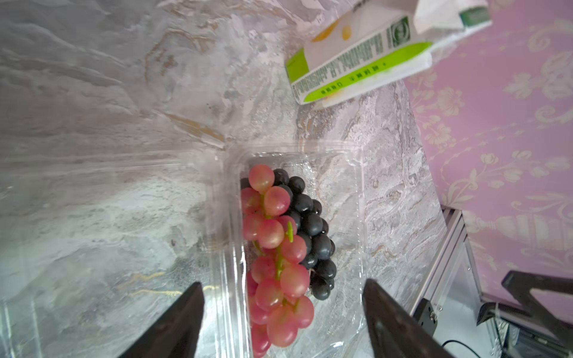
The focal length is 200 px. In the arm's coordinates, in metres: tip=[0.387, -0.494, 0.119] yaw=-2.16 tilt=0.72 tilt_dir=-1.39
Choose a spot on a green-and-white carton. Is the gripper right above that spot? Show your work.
Green-and-white carton: pixel (379, 45)
Where the gripper would land: (224, 237)
Gap right in the image ≈ 0.070 m
Gap up in the image ≈ 0.130 m
Image right, in the arm's axes = (cos(yaw), sin(yaw)) = (cos(-2.16), sin(-2.16)) = (-0.556, -0.831)
Image up, in the arm's axes = (-sin(yaw), cos(yaw)) = (0.831, -0.556)
Move = gap right × image right + gap up × image up = 0.070 × (-0.556, -0.831) + 0.130 × (0.831, -0.556) = (0.069, -0.130) m
Goal = tip + move = (0.387, -0.494) + (0.069, -0.130) = (0.456, -0.624) m
Length of the move = √(0.069² + (-0.130)²) = 0.147 m
Lined up (within 0.02 m)? 0.147 ≥ 0.02, so no
